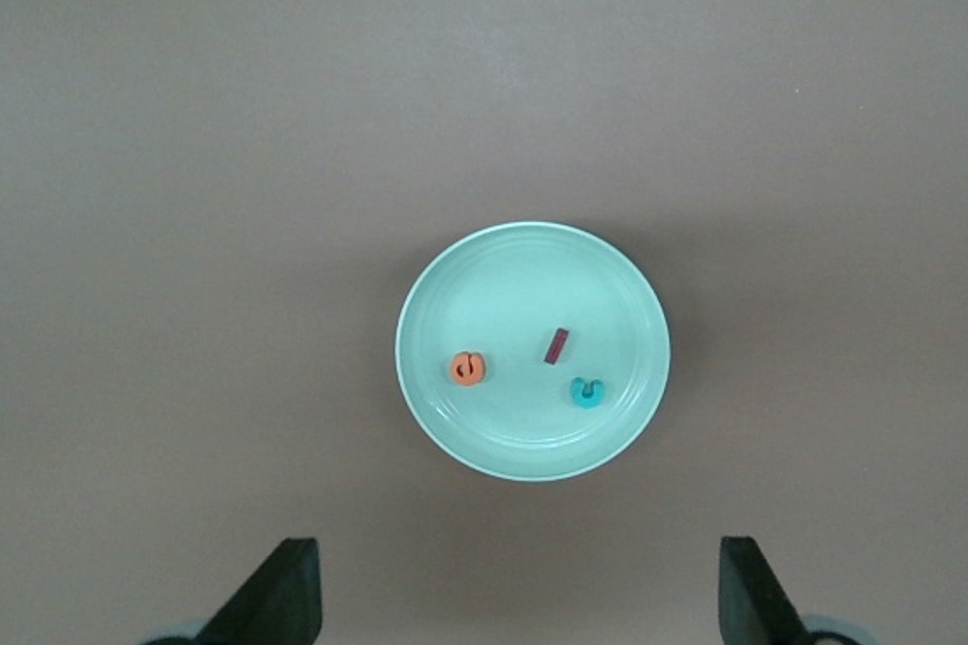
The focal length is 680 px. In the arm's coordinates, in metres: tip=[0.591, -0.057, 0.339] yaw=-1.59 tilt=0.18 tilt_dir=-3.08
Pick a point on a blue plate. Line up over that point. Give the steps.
Blue plate: at (495, 296)
Going straight down, the gripper lands at: (542, 258)
Gap right in the image ≈ -0.035 m
Gap up in the image ≈ -0.028 m
Image right, in the arm's axes = (cos(yaw), sin(yaw)) = (cos(-1.59), sin(-1.59)) = (-0.019, -1.000)
Image up, in the arm's axes = (-sin(yaw), cos(yaw)) = (1.000, -0.019)
Move = gap right × image right + gap up × image up = -0.035 × (-0.019, -1.000) + (-0.028) × (1.000, -0.019) = (-0.027, 0.036) m
Goal = tip + move = (0.591, -0.057) + (-0.027, 0.036) = (0.564, -0.021) m
Length of the move = √((-0.027)² + 0.036²) = 0.045 m
Lined up already (within 0.02 m)? 0.045 ≥ 0.02, so no
